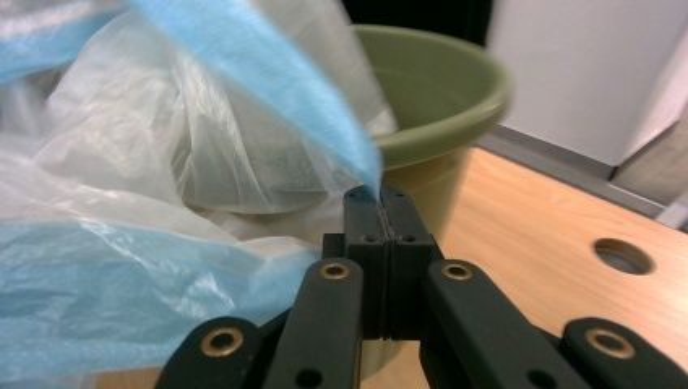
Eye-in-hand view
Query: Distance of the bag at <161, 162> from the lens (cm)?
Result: Around 14.1cm.
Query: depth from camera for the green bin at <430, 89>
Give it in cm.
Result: It's 24.7cm away.
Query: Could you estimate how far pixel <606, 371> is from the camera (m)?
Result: It's about 0.049m away.
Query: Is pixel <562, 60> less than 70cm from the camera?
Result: No
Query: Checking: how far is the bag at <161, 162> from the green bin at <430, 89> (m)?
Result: approx 0.182m
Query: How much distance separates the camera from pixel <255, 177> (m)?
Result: I'd estimate 0.142m.
